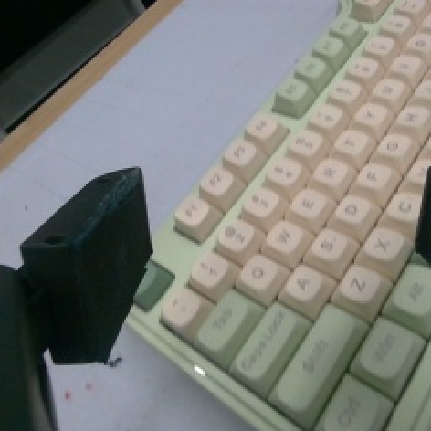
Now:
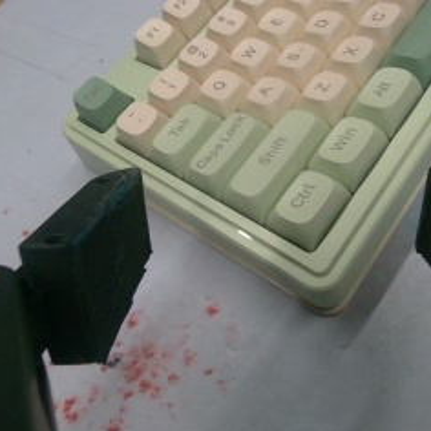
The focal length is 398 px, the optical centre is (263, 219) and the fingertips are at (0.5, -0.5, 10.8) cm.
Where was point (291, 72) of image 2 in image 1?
[327, 263]
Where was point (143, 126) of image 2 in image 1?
[187, 316]
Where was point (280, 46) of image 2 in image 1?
[313, 230]
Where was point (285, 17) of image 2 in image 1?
[315, 199]
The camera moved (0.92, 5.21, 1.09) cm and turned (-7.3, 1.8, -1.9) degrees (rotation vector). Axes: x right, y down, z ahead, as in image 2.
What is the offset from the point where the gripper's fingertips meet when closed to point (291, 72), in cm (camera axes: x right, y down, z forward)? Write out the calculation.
Match in image 1: (327, 263)
Lens distortion: small
Without the rotation = (327, 263) rotated by (7.3, -1.8, 1.9) degrees = (313, 214)
Disparity in y = 214 − 72 = 142 px
Pixels from centre = 214 − 219 = -5 px
Depth = (focal length × move down − pixels from centre × move ahead) ÷ disparity = (398 × 5.21 − (-5) × 1.09) ÷ 142 = (2073.58 − (-5.45)) ÷ 142 = 2079.03 ÷ 142 = 14.6 cm
Right of the camera = (x − centre x) × depth ÷ focal length = (291 − 263) × 14.6 ÷ 398 = 1.0 cm
Down from the camera = (y − centre y) × depth ÷ focal length = (72 − 219) × 14.6 ÷ 398 = -5.4 cm
From the fingertips = (right, down, depth) − fingertips = (1.0, -5.4, 14.6) − (0.5, -0.5, 10.8) = (0.5, -4.9, 3.8) cm
Would closing now pinch that exact spot? no
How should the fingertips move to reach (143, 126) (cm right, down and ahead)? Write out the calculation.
Match in image 1: (187, 316)
Lens distortion: small
Without the rotation = (187, 316) rotated by (7.3, -1.8, 1.9) degrees = (173, 261)
Disparity in y = 261 − 126 = 135 px
Pixels from centre = 261 − 219 = 42 px
Depth = (focal length × move down − pixels from centre × move ahead) ÷ disparity = (398 × 5.21 − 42 × 1.09) ÷ 135 = (2073.58 − 45.78) ÷ 135 = 2027.8 ÷ 135 = 15.0 cm
Right of the camera = (x − centre x) × depth ÷ focal length = (143 − 263) × 15.0 ÷ 398 = -4.5 cm
Down from the camera = (y − centre y) × depth ÷ focal length = (126 − 219) × 15.0 ÷ 398 = -3.5 cm
From the fingertips = (right, down, depth) − fingertips = (-4.5, -3.5, 15.0) − (0.5, -0.5, 10.8) = (-5.0, -3.0, 4.2) cm
Would closing now pinch that exact spot? no
